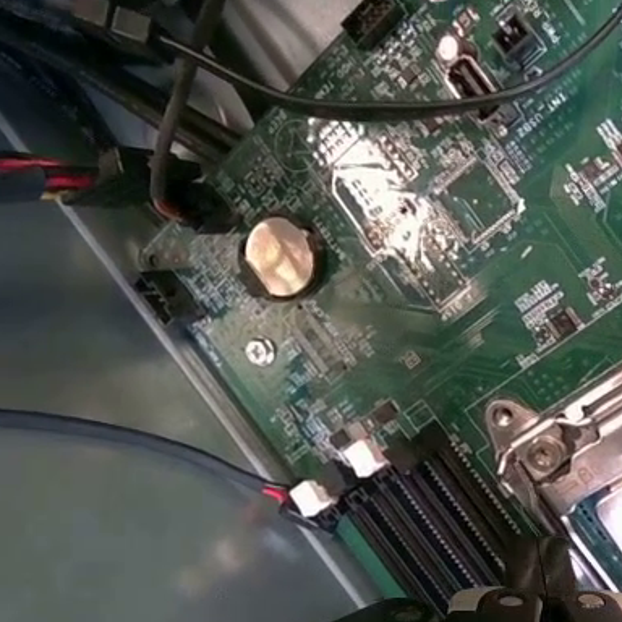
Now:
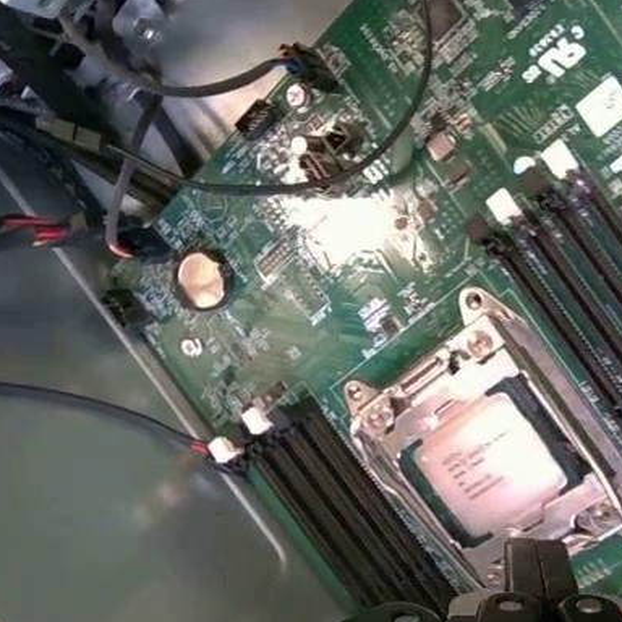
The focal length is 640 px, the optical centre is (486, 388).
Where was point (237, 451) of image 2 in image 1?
[331, 499]
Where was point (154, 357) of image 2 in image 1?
[206, 365]
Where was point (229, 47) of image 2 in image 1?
out of view
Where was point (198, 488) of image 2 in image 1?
[270, 548]
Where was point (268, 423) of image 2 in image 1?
[382, 461]
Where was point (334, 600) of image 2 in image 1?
out of view
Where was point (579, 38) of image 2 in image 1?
out of view
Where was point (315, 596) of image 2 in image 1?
out of view
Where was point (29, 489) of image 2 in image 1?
[37, 580]
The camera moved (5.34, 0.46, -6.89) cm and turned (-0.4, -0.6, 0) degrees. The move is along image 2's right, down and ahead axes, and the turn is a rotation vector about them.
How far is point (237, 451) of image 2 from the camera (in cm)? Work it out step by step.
Match in image 1: (331, 499)
Lens distortion: small
Without the rotation = (331, 499) rotated by (0.4, 0.6, 0) degrees = (338, 494)
Shift in x = 338 - 237 = 101 px
Pixels from centre = 338 - 486 = -148 px
Depth = (focal length × move right - pixels from centre × move ahead) / shift = (640 × 5.34 - (-148) × (-6.89)) / 101 = (3417.6 - 1019.72) / 101 = 2397.88 / 101 = 23.7 cm
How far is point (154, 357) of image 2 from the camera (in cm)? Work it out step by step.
Match in image 1: (206, 365)
Lens distortion: small
Without the rotation = (206, 365) rotated by (0.4, 0.6, 0) degrees = (214, 361)
Shift in x = 214 - 154 = 60 px
Pixels from centre = 214 - 486 = -272 px
Depth = (focal length × move right - pixels from centre × move ahead) / shift = (640 × 5.34 - (-272) × (-6.89)) / 60 = (3417.6 - 1874.08) / 60 = 1543.52 / 60 = 25.7 cm
